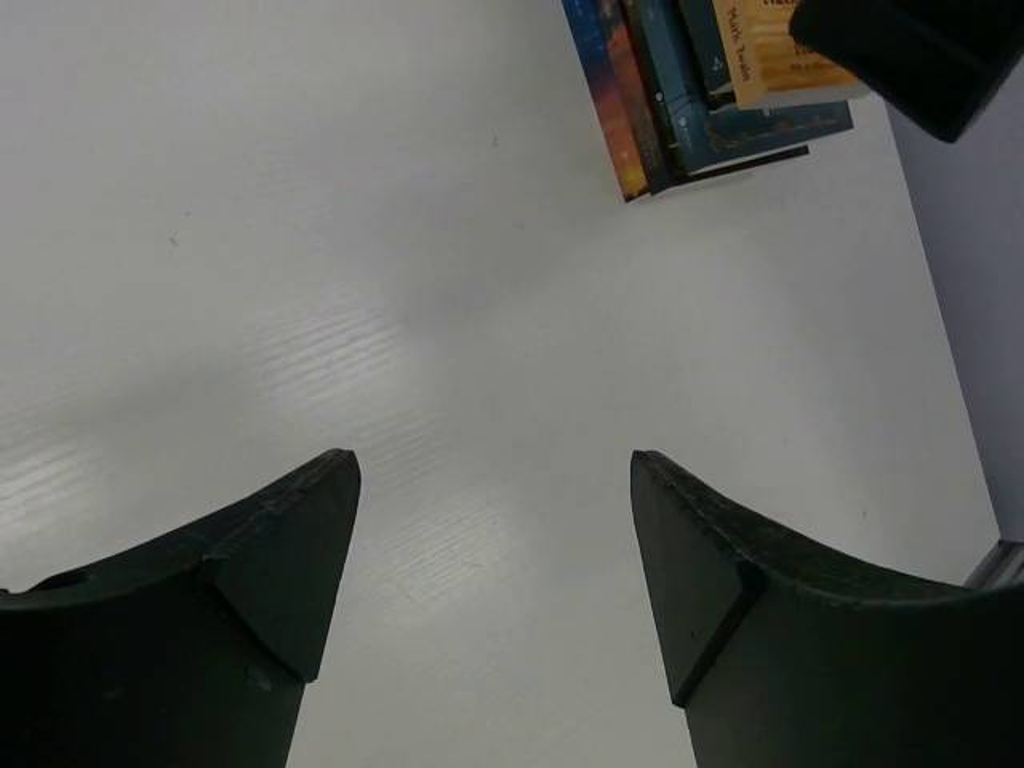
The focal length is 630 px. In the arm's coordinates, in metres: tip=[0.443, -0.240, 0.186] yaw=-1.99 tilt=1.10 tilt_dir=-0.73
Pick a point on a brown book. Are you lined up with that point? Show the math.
Brown book: pixel (776, 72)
Spot straight below the gripper: (318, 466)
Gap right in the image ≈ 0.173 m
Gap up in the image ≈ 0.182 m
Image right, in the arm's axes = (cos(yaw), sin(yaw)) = (cos(-1.99), sin(-1.99)) = (-0.407, -0.913)
Image up, in the arm's axes = (-sin(yaw), cos(yaw)) = (0.913, -0.407)
Move = gap right × image right + gap up × image up = 0.173 × (-0.407, -0.913) + 0.182 × (0.913, -0.407) = (0.096, -0.232) m
New position = tip + move = (0.443, -0.240) + (0.096, -0.232) = (0.539, -0.472) m
Distance to move = √(0.096² + (-0.232)²) = 0.251 m
Lined up (within 0.02 m)? 0.251 ≥ 0.02, so no
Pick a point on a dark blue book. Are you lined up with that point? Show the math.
Dark blue book: pixel (724, 136)
Spot straight below the gripper: (318, 466)
Gap right in the image ≈ 0.198 m
Gap up in the image ≈ 0.182 m
Image right, in the arm's axes = (cos(yaw), sin(yaw)) = (cos(-1.99), sin(-1.99)) = (-0.407, -0.913)
Image up, in the arm's axes = (-sin(yaw), cos(yaw)) = (0.913, -0.407)
Move = gap right × image right + gap up × image up = 0.198 × (-0.407, -0.913) + 0.182 × (0.913, -0.407) = (0.086, -0.255) m
New position = tip + move = (0.443, -0.240) + (0.086, -0.255) = (0.529, -0.495) m
Distance to move = √(0.086² + (-0.255)²) = 0.269 m
Lined up (within 0.02 m)? 0.269 ≥ 0.02, so no
